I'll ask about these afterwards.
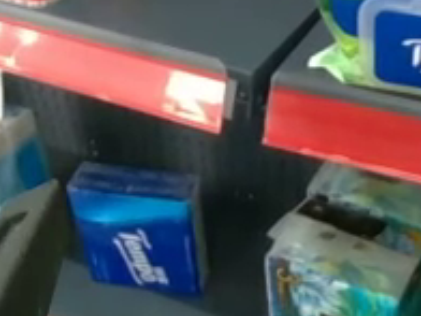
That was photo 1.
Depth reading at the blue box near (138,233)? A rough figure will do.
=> 73cm
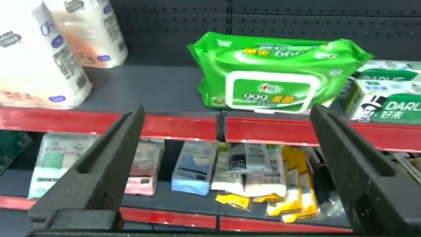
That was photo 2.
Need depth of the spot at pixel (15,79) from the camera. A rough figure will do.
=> 32cm
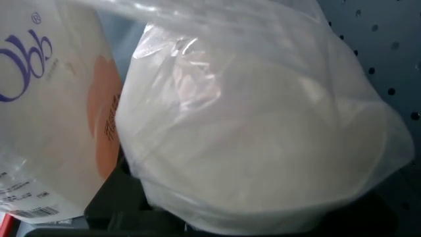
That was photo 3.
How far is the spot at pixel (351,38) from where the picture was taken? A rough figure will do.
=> 22cm
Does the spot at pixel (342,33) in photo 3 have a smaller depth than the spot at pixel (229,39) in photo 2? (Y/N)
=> Y
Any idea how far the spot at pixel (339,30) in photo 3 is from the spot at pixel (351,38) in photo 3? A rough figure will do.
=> 2cm
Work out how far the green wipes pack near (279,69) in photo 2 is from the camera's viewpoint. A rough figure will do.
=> 27cm
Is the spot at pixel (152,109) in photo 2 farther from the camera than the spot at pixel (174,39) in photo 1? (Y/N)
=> N
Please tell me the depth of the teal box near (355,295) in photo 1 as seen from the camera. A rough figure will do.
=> 56cm
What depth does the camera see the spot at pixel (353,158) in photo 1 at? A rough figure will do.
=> 43cm
